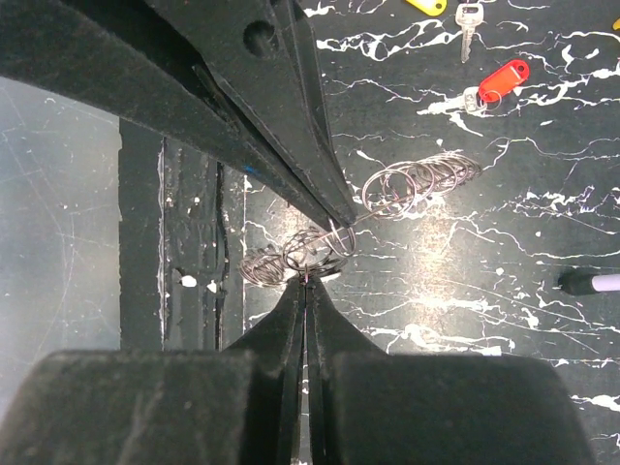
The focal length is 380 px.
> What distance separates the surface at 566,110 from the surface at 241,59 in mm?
365 millimetres
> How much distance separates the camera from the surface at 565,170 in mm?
347 millimetres
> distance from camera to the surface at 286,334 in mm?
89 millimetres
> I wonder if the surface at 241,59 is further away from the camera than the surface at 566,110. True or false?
false
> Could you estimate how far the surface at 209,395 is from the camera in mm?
31 millimetres
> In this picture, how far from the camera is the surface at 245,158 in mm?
113 millimetres
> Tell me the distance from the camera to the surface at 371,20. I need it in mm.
370 millimetres
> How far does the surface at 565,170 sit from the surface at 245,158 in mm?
347 millimetres
